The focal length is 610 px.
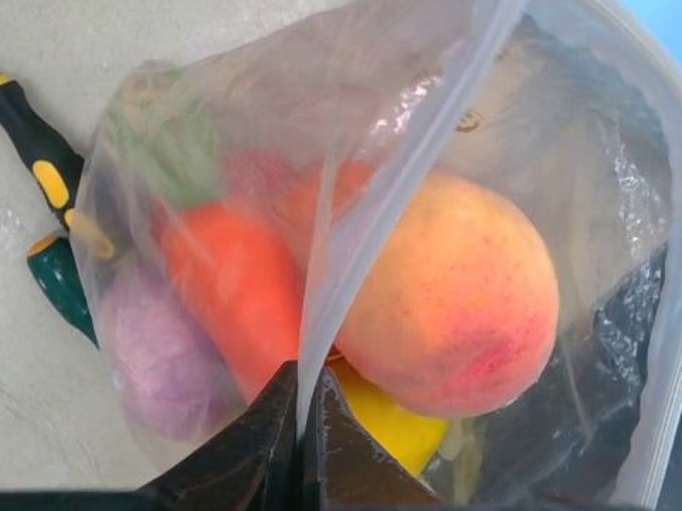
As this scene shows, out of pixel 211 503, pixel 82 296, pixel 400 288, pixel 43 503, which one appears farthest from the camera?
pixel 82 296

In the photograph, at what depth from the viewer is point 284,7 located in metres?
0.332

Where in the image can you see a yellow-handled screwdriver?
[29,143]

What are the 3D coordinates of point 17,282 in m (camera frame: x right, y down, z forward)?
(-0.164, 0.014, 0.308)

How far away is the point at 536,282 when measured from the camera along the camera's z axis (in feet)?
0.575

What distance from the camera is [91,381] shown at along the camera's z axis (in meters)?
0.326

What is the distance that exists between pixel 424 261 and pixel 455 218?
0.050 ft

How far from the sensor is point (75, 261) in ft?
0.917

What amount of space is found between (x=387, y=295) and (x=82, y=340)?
0.707 feet

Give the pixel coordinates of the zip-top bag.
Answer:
(199, 87)

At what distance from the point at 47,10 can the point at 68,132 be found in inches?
2.27

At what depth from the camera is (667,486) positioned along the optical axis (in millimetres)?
469

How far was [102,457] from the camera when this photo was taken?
334 mm

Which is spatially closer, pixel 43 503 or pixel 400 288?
pixel 43 503

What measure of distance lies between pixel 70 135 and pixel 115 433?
0.530 ft

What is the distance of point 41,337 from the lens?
315 millimetres

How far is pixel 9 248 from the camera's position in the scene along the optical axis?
304mm

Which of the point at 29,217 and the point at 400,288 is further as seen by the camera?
the point at 29,217

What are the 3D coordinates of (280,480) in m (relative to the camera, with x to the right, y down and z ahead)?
(-0.008, 0.029, 0.078)
